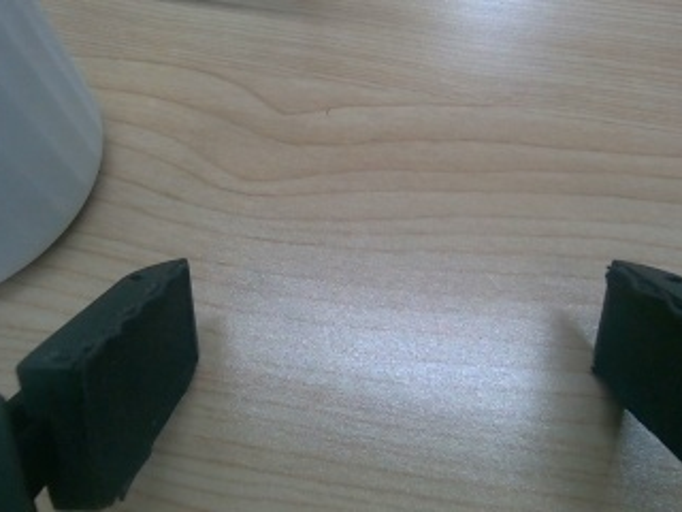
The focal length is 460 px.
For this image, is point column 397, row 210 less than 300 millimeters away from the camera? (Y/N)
Y
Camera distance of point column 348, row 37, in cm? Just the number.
14.9
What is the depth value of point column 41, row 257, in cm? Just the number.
11.5
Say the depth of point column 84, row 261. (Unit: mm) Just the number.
114
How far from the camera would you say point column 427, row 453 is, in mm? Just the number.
93
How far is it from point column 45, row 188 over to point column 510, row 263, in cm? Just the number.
10.8
